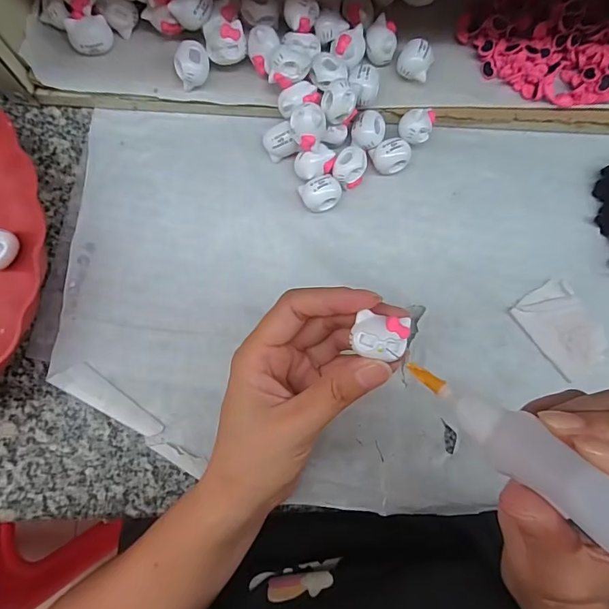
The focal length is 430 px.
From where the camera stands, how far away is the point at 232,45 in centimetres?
26.4

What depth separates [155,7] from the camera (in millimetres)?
262

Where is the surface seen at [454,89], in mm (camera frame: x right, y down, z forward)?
(103, -147, 296)

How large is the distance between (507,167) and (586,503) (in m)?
0.24

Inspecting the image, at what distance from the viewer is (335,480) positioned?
0.27m

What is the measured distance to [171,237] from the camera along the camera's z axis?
28.2 centimetres

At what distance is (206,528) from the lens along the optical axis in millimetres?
209

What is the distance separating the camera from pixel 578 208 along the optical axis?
0.993 feet

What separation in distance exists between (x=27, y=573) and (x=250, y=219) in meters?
0.60

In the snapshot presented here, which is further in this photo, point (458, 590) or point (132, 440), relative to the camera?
point (132, 440)

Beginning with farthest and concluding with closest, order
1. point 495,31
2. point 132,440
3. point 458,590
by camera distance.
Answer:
point 495,31 > point 132,440 > point 458,590

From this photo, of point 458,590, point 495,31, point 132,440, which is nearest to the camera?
point 458,590

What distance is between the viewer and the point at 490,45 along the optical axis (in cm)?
29.1

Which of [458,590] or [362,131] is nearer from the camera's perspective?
[458,590]

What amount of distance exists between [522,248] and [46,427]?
0.33 m

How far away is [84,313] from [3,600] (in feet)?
1.66

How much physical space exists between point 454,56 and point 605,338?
0.21 metres

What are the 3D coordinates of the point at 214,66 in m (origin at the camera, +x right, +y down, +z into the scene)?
(-0.058, -0.154, 0.280)

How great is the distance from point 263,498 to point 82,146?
0.25 metres

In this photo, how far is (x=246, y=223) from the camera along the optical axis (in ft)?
0.93

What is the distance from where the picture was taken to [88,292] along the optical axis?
27.3 cm

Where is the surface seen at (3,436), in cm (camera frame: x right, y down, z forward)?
(-18.2, 8.0, 26.2)
